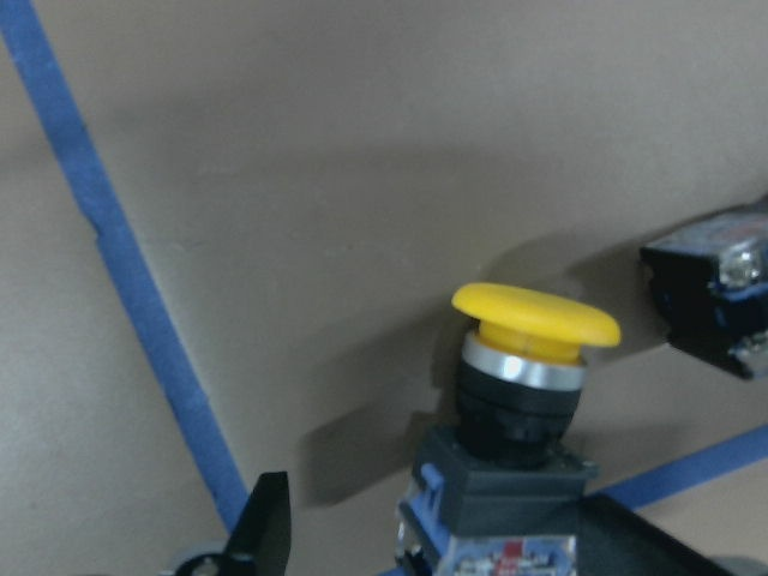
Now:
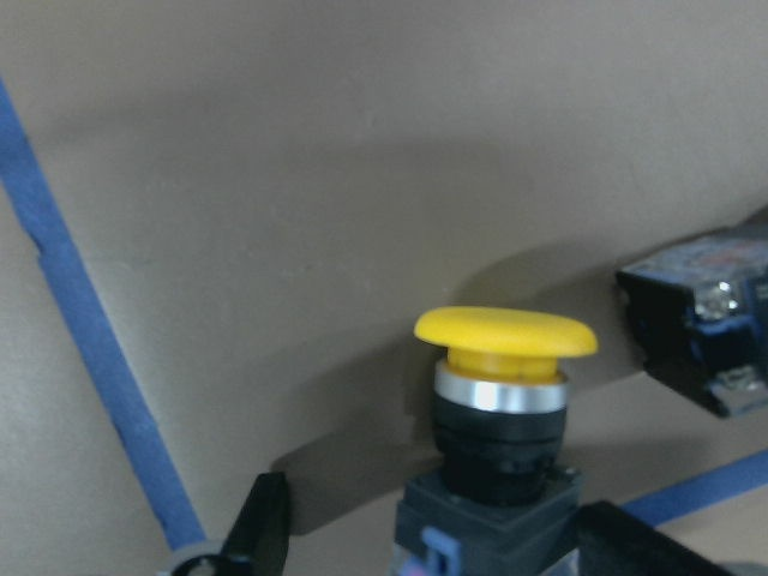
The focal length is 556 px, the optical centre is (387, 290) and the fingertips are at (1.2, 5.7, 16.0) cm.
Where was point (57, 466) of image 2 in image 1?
[113, 439]
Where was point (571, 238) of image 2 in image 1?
[597, 217]
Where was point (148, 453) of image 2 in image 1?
[199, 425]
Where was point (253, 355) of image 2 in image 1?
[299, 330]
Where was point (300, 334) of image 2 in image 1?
[343, 308]
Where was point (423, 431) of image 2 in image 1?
[447, 394]
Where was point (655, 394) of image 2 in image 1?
[678, 364]
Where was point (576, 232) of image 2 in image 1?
[602, 211]
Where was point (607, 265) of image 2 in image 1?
[632, 242]
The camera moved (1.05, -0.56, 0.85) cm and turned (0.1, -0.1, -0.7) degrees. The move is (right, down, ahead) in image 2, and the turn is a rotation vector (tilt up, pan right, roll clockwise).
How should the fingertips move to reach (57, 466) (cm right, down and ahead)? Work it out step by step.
Match in image 1: (113, 439)
Lens distortion: small
Corrected for the turn = (113, 439) rotated by (-0.1, 0.1, 0.7) degrees = (112, 437)
Shift in x = 112 - 57 = 55 px
Pixels from centre = 112 - 387 = -275 px
Depth = (focal length × move right - pixels from centre × move ahead) / shift = (556 × 1.05 - (-275) × 0.85) / 55 = (583.8 - (-233.75)) / 55 = 817.55 / 55 = 14.9 cm
Right of the camera = (x - centre x) × depth / focal length = (57 - 387) × 14.9 / 556 = -8.8 cm
Down from the camera = (y - centre y) × depth / focal length = (466 - 290) × 14.9 / 556 = 4.7 cm
From the fingertips = (right, down, depth) - fingertips = (-8.8, 4.7, 14.9) - (1.2, 5.7, 16.0) = (-10.0, -1.0, -1.1) cm
Between the fingers? no
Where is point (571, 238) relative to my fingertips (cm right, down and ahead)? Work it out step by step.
Match in image 1: (597, 217)
Lens distortion: small
Corrected for the turn = (597, 217) rotated by (-0.1, 0.1, 0.7) degrees = (599, 221)
Shift in x = 599 - 571 = 28 px
Pixels from centre = 599 - 387 = 212 px
Depth = (focal length × move right - pixels from centre × move ahead) / shift = (556 × 1.05 - 212 × 0.85) / 28 = (583.8 - 180.2) / 28 = 403.6 / 28 = 14.4 cm
Right of the camera = (x - centre x) × depth / focal length = (571 - 387) × 14.4 / 556 = 4.8 cm
Down from the camera = (y - centre y) × depth / focal length = (238 - 290) × 14.4 / 556 = -1.3 cm
From the fingertips = (right, down, depth) - fingertips = (4.8, -1.3, 14.4) - (1.2, 5.7, 16.0) = (3.6, -7.0, -1.6) cm
Between the fingers? no
